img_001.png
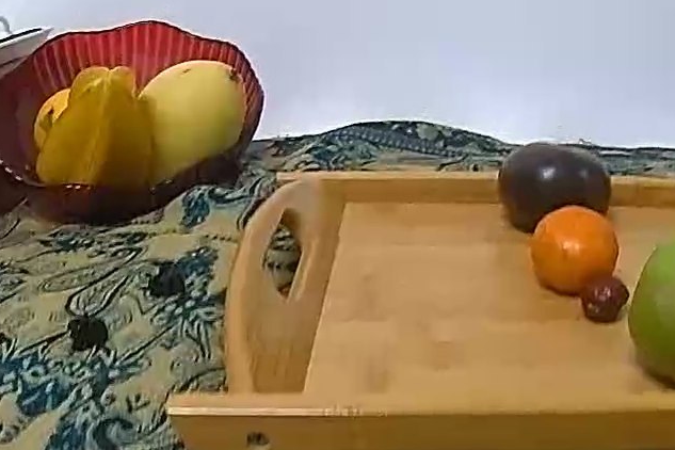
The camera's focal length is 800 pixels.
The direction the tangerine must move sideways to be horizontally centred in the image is left.
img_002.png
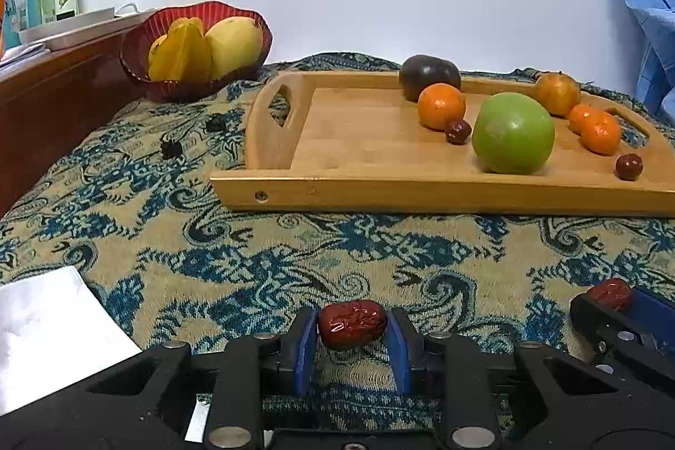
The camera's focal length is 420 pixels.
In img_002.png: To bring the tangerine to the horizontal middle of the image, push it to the left.
